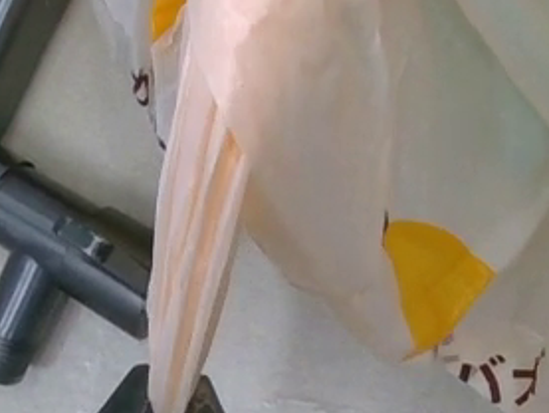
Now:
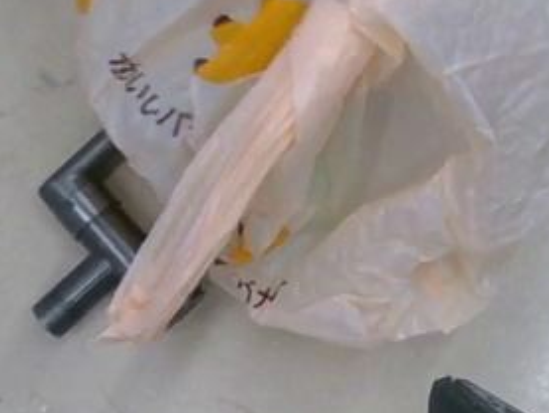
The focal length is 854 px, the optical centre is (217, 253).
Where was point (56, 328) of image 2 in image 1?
[4, 376]
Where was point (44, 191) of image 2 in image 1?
out of view
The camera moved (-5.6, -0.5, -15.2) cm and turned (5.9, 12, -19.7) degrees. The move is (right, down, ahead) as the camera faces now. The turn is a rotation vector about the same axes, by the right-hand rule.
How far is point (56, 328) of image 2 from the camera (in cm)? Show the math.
Match in image 1: (4, 376)
Lens distortion: small
With the camera's turn undone = (4, 376) rotated by (-5.9, -12, 19.7) degrees = (-251, 360)
Parallax in x = -251 - 56 = -307 px
Pixels from centre = -251 - 217 = -468 px
Depth = (focal length * move right - pixels from centre * move ahead) / parallax = (854 * (-5.6) - (-468) * (-15.2)) / (-307) = (-4782.4 - 7113.6) / (-307) = -11896 / (-307) = 38.7 cm
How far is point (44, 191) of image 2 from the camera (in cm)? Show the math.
Match in image 1: out of view, so can't triangulate
Depth ≈ 39.0 cm
